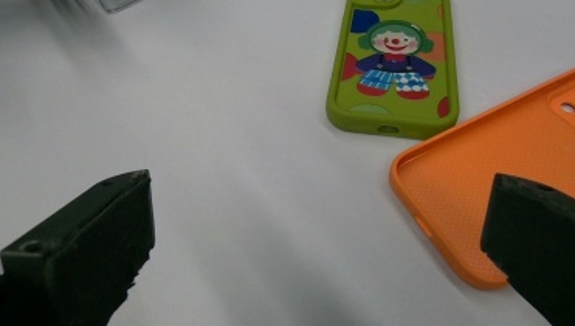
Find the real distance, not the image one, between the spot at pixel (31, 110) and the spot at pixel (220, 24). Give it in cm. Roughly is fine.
I'd say 16 cm.
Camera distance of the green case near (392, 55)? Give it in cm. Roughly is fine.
The green case near (392, 55) sits about 22 cm away.
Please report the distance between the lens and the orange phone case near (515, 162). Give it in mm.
The depth is 178 mm.
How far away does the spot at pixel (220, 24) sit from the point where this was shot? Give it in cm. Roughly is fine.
28 cm, roughly.
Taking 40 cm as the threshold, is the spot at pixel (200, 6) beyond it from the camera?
No.
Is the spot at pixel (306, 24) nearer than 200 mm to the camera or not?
No.
